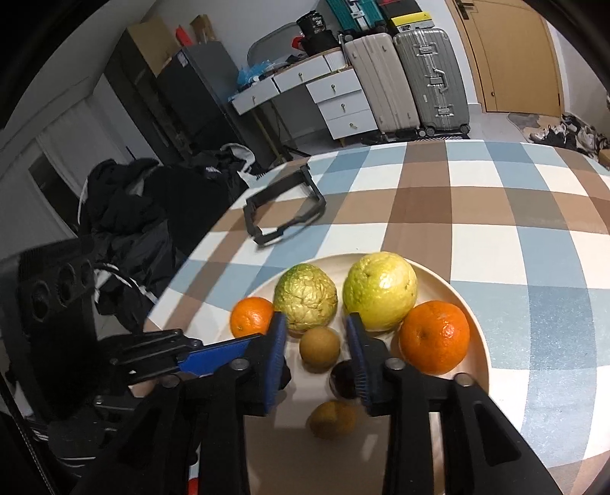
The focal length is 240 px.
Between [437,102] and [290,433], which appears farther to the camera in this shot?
[437,102]

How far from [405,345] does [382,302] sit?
0.090 ft

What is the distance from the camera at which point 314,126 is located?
195.9 centimetres

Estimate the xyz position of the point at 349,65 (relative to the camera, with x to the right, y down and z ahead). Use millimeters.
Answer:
(213, -1274, 1087)

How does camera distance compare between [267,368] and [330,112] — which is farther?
[330,112]

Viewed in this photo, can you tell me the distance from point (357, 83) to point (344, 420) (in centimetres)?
163.6

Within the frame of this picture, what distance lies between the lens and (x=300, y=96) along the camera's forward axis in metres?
1.722

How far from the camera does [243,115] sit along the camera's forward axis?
5.528 feet

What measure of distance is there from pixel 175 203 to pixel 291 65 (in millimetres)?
1344

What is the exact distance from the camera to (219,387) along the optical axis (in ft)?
0.198

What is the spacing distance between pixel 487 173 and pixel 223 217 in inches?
17.27

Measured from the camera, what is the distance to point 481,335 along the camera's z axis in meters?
0.096

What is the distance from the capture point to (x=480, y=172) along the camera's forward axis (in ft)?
0.708

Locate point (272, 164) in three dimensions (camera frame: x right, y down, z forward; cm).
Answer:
(-40.6, -93.3, 203.2)

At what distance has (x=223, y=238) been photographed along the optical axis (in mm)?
362

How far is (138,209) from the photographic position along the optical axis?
513 millimetres

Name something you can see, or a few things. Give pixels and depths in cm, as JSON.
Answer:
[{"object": "brown round fruit", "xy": [319, 347], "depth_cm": 11.0}, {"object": "cream plate", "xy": [480, 363], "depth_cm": 9.2}]

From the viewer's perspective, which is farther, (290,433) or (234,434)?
(290,433)
